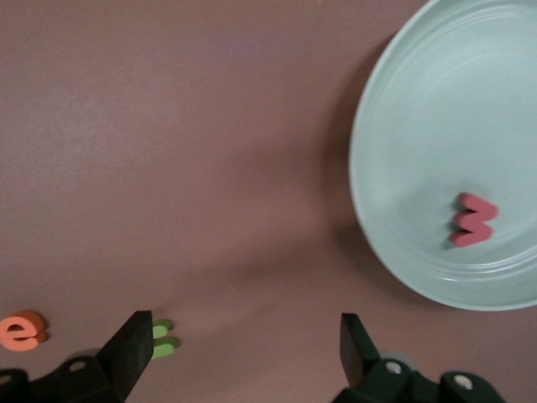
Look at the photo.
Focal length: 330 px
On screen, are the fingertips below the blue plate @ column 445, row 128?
Yes.
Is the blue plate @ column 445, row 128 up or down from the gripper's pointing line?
It's up in the gripper's frame.
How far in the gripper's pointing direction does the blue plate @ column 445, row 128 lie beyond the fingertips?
It's 0.047m.
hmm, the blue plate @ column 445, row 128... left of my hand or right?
I'd say right.
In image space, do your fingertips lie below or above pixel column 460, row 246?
In the image, the fingertips are below pixel column 460, row 246.
